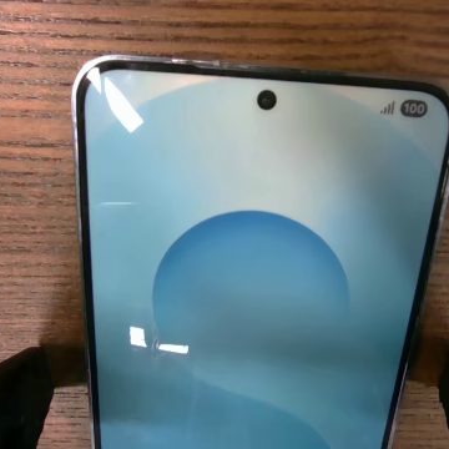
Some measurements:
I want to know the distance between the gripper fingertips and the phone @ (266, 172). Tell me briefly. 4.6cm.
